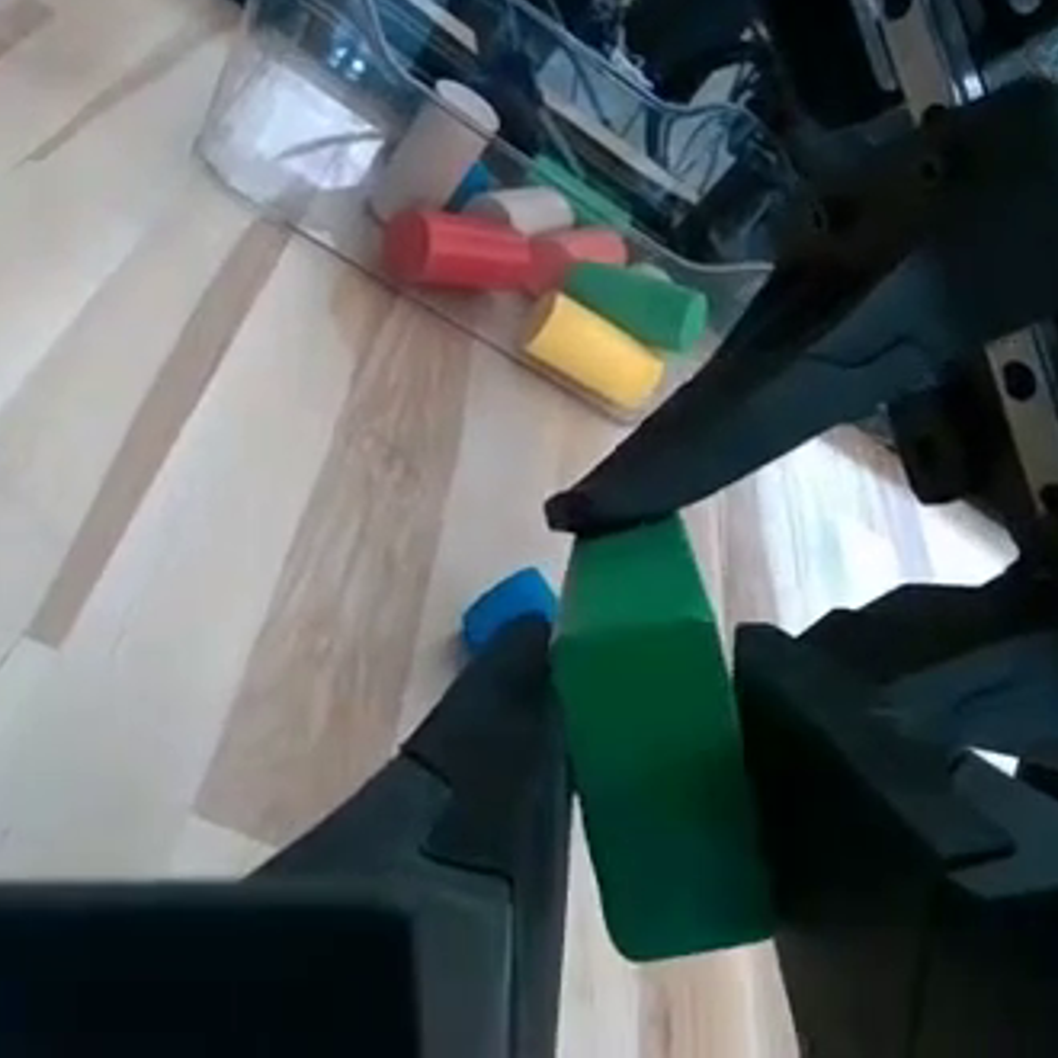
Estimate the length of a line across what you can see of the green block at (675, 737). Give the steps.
True size: about 1.4 cm
Opposite edges: (573, 758), (736, 725)
Size in pixels = sqrt((736 - 573)^2 + (758 - 725)^2) = 166 px
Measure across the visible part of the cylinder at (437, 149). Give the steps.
True size: about 6.0 cm
Opposite edges: (391, 216), (476, 95)
Size in pixels = sqrt((476 - 391)^2 + (216 - 95)^2) = 148 px
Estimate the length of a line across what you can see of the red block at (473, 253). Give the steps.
True size: about 6.4 cm
Opposite edges: (382, 243), (532, 260)
Size in pixels = sqrt((532 - 382)^2 + (260 - 243)^2) = 151 px
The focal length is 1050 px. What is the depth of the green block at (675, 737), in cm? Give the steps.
Distance = focal length * true size / size in pixels = 1050 * 1.4 / 166 = 8.9 cm
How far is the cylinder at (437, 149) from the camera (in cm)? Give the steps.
Distance = focal length * true size / size in pixels = 1050 * 6.0 / 148 = 42.6 cm
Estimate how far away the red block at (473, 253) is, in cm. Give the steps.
Distance = focal length * true size / size in pixels = 1050 * 6.4 / 151 = 44.5 cm
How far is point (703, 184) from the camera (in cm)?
58.9
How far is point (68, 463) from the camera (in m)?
0.286
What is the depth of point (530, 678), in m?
0.091
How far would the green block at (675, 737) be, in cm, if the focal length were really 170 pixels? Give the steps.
Distance = focal length * true size / size in pixels = 170 * 1.4 / 166 = 1.4 cm
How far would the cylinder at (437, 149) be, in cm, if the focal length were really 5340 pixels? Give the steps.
Distance = focal length * true size / size in pixels = 5340 * 6.0 / 148 = 216.5 cm
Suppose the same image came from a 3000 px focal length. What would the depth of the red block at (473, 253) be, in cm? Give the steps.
Distance = focal length * true size / size in pixels = 3000 * 6.4 / 151 = 127.2 cm
